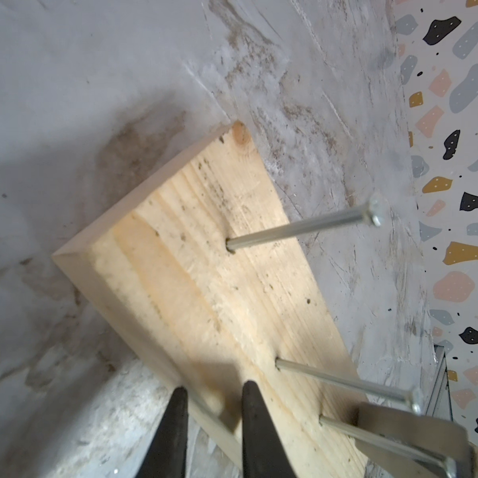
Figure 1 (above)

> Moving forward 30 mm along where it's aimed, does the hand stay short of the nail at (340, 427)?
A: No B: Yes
A: No
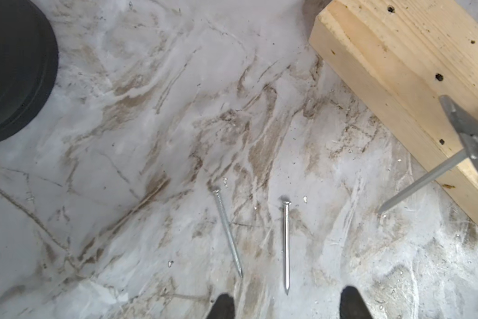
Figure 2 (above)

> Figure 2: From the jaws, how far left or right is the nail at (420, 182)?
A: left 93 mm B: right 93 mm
B: right 93 mm
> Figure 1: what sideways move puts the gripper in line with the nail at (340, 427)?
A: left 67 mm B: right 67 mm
B: right 67 mm
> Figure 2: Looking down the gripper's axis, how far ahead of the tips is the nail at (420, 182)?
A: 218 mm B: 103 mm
B: 103 mm
